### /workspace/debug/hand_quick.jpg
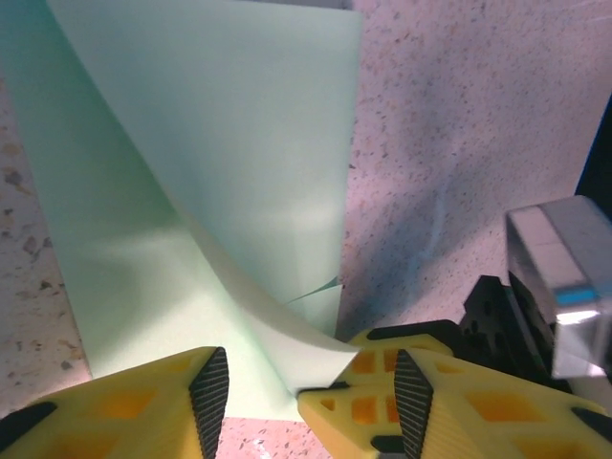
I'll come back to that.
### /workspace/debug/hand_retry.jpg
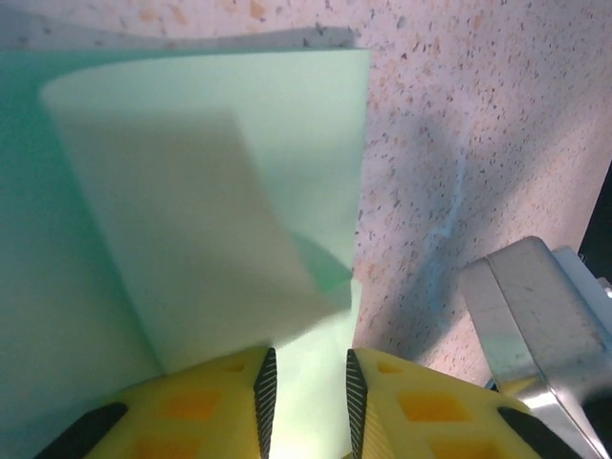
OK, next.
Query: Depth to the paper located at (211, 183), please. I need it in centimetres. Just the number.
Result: 6.6
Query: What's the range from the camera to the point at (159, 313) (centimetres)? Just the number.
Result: 6.7
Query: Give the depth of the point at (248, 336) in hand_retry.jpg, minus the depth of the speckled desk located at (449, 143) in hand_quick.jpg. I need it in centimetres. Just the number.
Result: -10.7
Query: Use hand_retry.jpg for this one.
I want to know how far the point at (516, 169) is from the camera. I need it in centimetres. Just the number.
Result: 19.2
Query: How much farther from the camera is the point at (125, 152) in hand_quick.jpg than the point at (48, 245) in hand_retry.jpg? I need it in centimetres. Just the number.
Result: 3.1
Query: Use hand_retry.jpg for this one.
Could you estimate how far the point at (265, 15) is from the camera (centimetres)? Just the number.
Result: 6.5
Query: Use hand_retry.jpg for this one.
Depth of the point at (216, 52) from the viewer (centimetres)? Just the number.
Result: 6.1
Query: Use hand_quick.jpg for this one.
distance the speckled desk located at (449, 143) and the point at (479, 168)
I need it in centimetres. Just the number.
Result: 5.3
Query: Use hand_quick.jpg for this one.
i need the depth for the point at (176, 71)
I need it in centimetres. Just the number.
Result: 8.5
